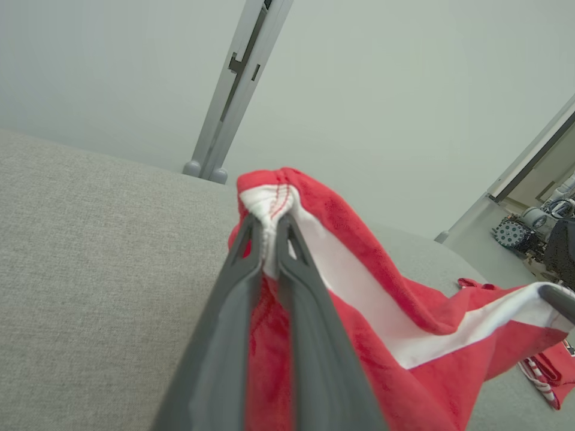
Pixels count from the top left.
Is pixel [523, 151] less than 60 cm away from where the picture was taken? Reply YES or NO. NO.
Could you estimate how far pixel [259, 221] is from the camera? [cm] It's about 9.0 cm away.
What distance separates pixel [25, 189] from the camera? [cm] Roughly 23.4 cm from the viewpoint.
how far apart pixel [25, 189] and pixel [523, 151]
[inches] ~51.4 in
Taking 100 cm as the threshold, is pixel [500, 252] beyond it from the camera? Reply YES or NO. YES.
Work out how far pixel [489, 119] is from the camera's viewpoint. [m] Around 0.904 m.
